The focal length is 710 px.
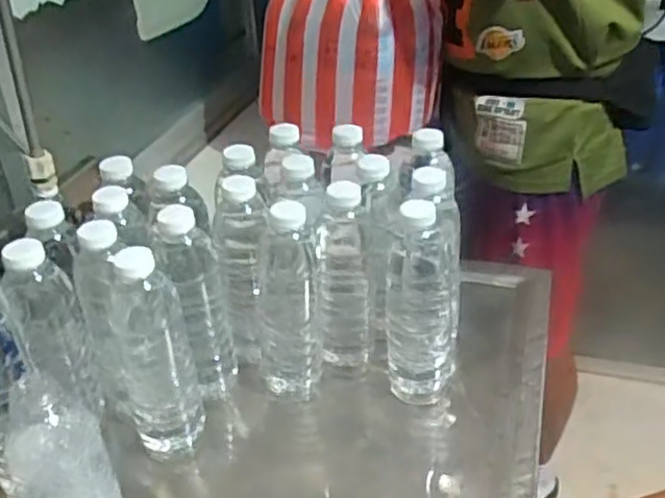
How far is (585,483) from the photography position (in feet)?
5.416

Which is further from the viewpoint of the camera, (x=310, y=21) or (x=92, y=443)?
(x=310, y=21)

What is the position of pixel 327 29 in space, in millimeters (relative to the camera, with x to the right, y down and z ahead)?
(-7, -317, 1025)

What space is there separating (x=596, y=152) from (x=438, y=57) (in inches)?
10.94

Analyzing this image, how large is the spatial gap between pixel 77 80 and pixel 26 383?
2.198 ft

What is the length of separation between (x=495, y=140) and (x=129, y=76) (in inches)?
22.36

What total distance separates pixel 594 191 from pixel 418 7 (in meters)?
0.391

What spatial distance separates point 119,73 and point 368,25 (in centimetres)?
38.5

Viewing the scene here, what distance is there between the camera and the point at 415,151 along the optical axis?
72.5cm

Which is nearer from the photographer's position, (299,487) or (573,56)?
(299,487)

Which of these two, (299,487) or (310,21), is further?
(310,21)

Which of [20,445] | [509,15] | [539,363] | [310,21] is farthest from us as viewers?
[310,21]

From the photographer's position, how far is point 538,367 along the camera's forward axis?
0.719 metres

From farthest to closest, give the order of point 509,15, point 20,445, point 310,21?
1. point 310,21
2. point 509,15
3. point 20,445

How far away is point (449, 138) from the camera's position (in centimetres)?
110.1

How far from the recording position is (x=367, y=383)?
28.36 inches

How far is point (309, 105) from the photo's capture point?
3.469 ft

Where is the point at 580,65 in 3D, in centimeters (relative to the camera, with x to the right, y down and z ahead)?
(35.0, -26.0, 100.0)

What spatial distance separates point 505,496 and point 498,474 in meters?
0.028

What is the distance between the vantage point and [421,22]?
101.1 centimetres

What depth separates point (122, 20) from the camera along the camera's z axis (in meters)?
1.061

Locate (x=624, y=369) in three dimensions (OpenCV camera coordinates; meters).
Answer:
(0.788, 0.324, 1.909)

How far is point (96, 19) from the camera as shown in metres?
1.008
